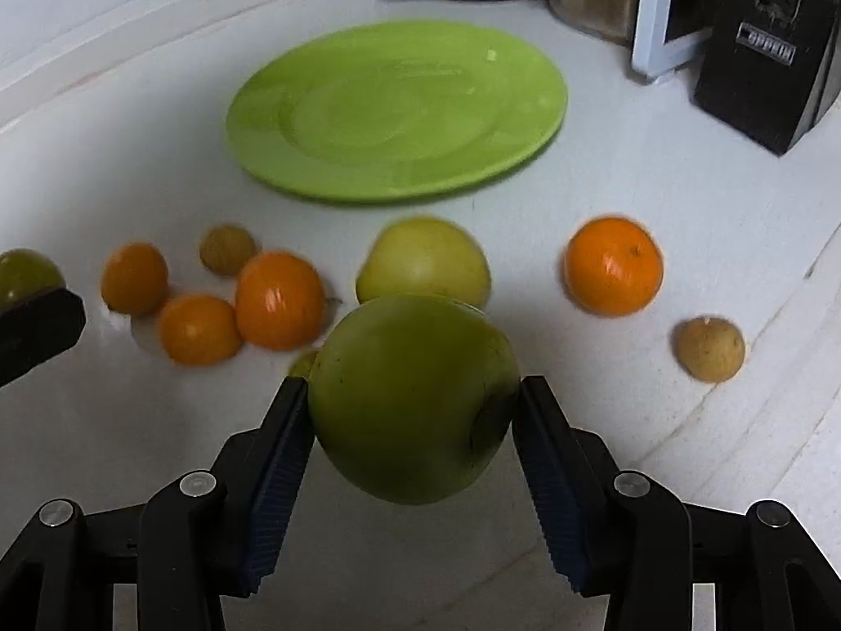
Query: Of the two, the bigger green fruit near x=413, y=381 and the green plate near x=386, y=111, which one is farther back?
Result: green plate
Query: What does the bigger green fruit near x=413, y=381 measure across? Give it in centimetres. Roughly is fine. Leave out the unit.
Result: 4
